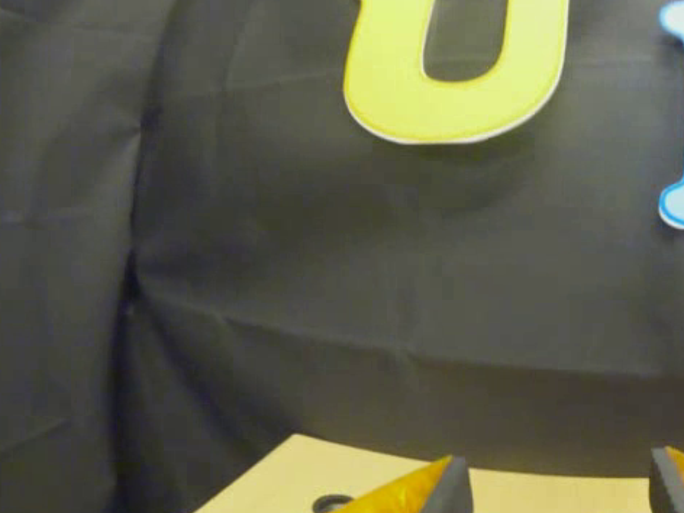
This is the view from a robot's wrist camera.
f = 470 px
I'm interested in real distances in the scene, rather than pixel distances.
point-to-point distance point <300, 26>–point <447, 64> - 29.7 centimeters
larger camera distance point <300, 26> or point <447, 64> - point <300, 26>
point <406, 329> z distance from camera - 59.4 centimeters
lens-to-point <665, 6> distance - 39.3 centimeters
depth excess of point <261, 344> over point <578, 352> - 26.9 centimeters
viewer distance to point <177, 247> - 84.8 centimeters
